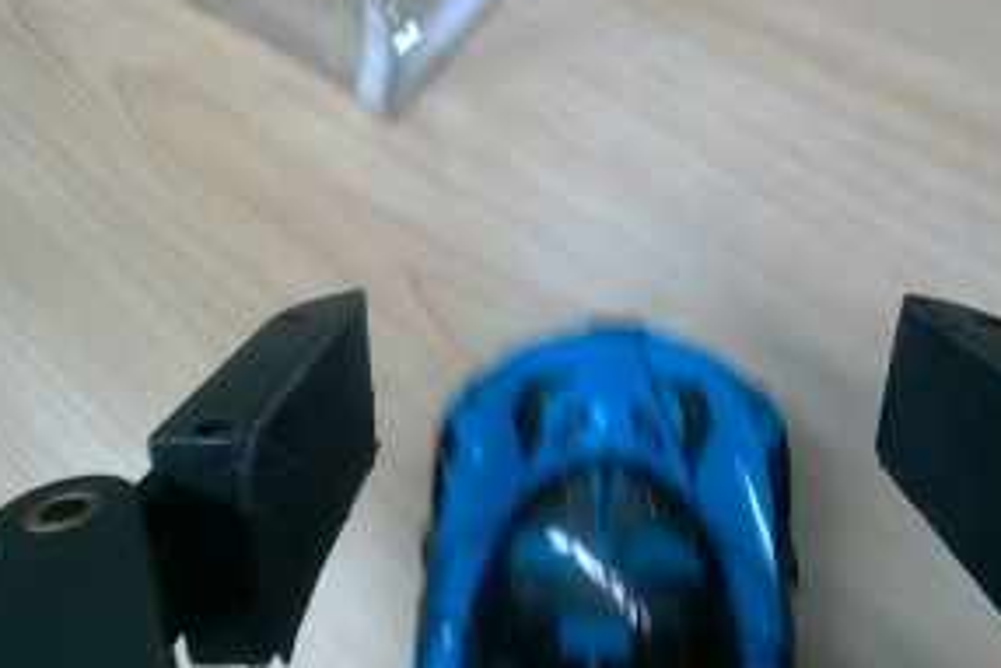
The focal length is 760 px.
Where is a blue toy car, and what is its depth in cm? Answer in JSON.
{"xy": [610, 557], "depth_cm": 13.3}
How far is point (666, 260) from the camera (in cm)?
18.4
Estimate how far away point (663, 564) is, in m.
0.131
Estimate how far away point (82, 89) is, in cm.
23.4
